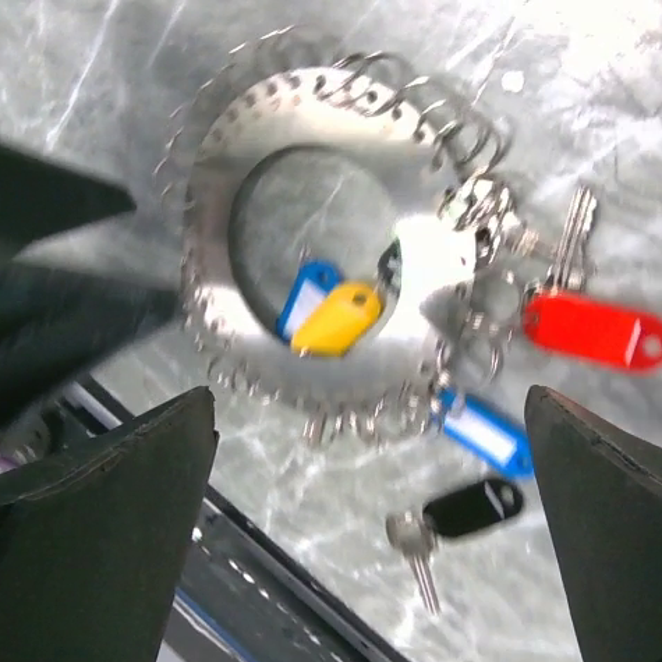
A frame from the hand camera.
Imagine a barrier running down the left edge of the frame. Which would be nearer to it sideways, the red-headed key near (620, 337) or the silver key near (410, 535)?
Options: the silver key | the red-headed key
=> the silver key
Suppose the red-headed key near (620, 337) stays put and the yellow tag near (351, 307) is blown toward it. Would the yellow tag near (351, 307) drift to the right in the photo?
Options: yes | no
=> yes
